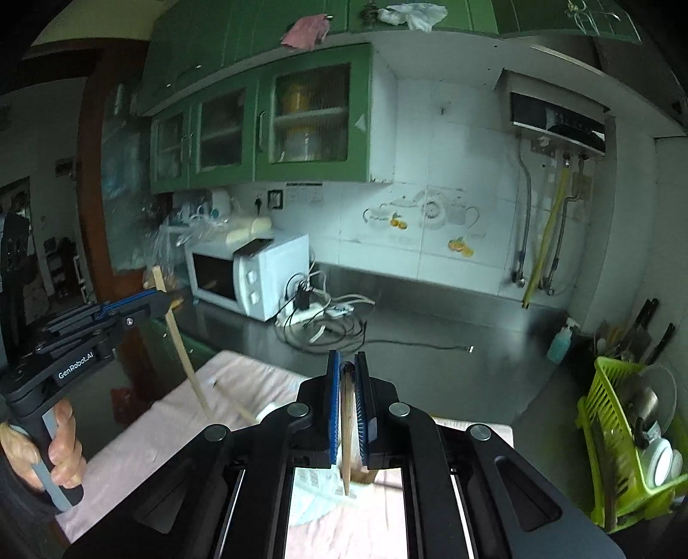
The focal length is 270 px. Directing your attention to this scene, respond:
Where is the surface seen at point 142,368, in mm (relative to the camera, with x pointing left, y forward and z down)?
(1160, 1161, 441)

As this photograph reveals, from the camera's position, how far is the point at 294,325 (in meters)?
0.891

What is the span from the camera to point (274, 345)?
78.6 centimetres

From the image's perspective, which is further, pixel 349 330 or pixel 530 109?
pixel 349 330

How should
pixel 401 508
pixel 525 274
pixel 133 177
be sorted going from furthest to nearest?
pixel 133 177, pixel 525 274, pixel 401 508

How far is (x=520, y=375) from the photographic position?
25.77 inches

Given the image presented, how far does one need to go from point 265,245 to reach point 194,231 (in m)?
0.322

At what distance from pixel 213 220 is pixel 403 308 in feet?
2.711

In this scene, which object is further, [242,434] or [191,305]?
[191,305]

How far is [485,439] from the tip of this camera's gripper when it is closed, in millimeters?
82

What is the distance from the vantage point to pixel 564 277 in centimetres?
73.2

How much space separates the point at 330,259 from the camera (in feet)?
3.655

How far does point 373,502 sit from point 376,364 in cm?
41.2

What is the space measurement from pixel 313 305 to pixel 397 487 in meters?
0.693

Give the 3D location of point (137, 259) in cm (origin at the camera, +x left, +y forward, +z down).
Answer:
(111.6, 111.1, -17.6)

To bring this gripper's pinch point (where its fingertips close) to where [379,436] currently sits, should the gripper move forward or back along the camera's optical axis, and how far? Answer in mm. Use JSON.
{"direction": "back", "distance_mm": 62}

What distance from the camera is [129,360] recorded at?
1064 millimetres

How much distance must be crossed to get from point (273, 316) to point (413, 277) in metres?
0.547

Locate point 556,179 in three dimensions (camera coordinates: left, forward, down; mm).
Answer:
(-743, 633, -393)

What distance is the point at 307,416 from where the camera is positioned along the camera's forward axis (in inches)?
2.85

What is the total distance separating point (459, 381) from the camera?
0.653 meters

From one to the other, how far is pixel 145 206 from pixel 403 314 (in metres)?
1.431

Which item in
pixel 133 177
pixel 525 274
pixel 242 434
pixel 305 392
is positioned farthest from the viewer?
pixel 133 177

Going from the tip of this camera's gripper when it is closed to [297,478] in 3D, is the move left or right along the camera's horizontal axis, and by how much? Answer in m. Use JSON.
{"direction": "left", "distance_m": 0.076}

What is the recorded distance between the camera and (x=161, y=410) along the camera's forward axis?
471 mm

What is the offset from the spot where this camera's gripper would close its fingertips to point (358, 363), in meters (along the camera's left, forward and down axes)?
(-0.006, -0.020, -0.006)

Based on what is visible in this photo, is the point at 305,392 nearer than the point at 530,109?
Yes
